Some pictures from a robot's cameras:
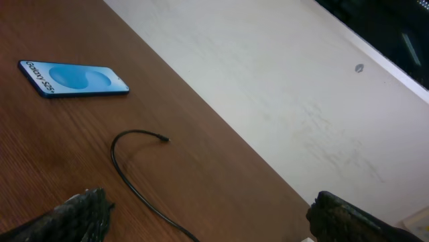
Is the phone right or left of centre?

left

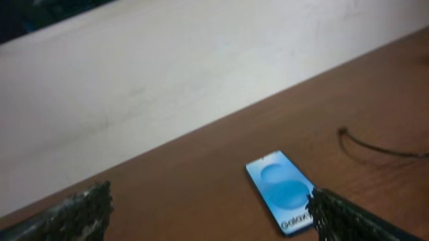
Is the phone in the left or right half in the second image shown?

right

